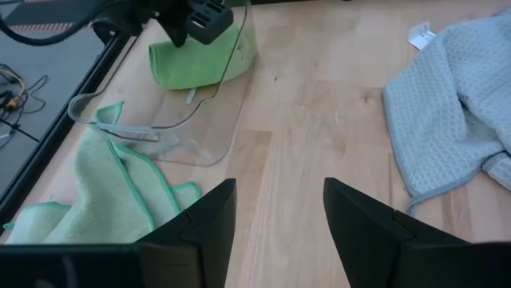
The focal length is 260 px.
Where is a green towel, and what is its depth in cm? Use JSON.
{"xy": [187, 66], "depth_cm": 38.3}
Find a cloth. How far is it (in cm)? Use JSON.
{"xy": [448, 95], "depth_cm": 27.6}
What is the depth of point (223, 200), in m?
0.083
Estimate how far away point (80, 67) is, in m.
2.071
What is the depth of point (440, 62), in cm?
29.6
